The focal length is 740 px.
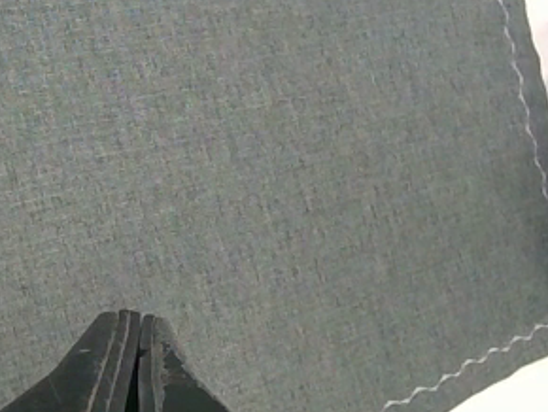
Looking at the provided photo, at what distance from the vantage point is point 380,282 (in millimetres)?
448

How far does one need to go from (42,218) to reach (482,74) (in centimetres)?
31.4

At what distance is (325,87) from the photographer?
0.443 m

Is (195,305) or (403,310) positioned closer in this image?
(195,305)

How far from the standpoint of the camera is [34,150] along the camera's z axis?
34.4cm

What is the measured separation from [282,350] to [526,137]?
241mm

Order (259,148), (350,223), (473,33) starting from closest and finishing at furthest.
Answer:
(259,148), (350,223), (473,33)

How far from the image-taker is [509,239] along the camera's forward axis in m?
0.510

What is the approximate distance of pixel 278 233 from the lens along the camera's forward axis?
16.28 inches

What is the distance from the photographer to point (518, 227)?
0.516m

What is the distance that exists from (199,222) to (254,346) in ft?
0.240

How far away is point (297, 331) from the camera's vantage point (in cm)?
41.3

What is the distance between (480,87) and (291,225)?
0.179 m

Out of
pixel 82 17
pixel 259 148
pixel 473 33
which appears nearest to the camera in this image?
pixel 82 17

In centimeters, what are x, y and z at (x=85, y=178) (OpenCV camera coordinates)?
(-9.2, -1.4, 35.6)

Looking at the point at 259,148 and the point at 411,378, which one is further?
the point at 411,378

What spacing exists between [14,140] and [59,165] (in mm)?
25

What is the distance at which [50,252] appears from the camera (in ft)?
1.122

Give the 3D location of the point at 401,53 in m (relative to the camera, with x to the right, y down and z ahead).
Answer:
(0.077, -0.094, 0.479)

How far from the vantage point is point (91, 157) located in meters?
0.359

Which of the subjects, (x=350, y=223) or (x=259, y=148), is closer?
(x=259, y=148)

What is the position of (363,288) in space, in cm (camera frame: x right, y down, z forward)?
(5.1, 4.8, 44.0)

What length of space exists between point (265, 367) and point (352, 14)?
0.712ft
